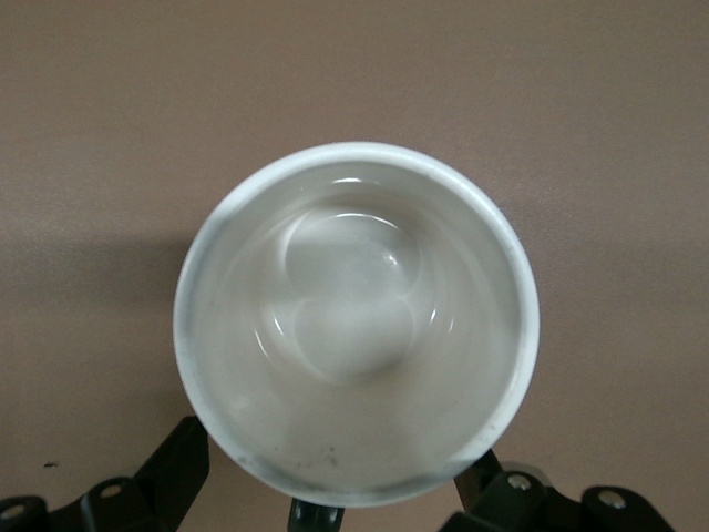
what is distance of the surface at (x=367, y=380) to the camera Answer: 19.0 centimetres
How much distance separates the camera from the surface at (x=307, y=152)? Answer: 11.7 centimetres
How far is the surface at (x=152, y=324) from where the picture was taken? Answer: 19.3 centimetres
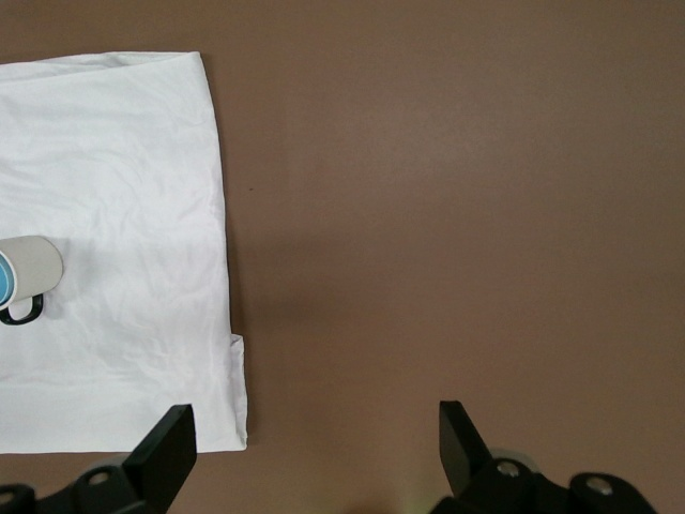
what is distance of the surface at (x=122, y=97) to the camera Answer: 57.4 centimetres
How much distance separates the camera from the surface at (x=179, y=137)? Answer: 58.4 centimetres
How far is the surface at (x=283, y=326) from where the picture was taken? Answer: 63.8 centimetres
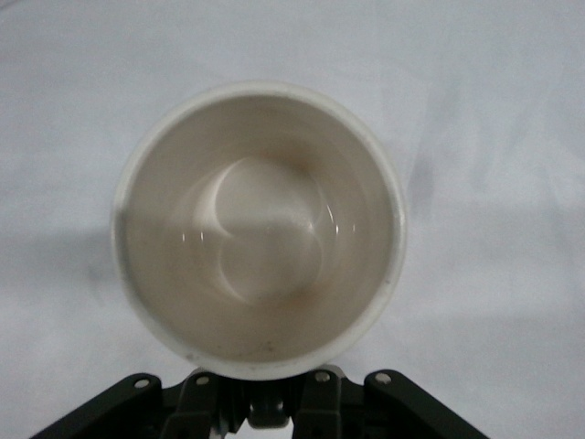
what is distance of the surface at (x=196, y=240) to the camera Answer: 16.5 centimetres
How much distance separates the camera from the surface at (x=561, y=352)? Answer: 19.4 centimetres
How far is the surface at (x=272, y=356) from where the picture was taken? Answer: 11.5 centimetres
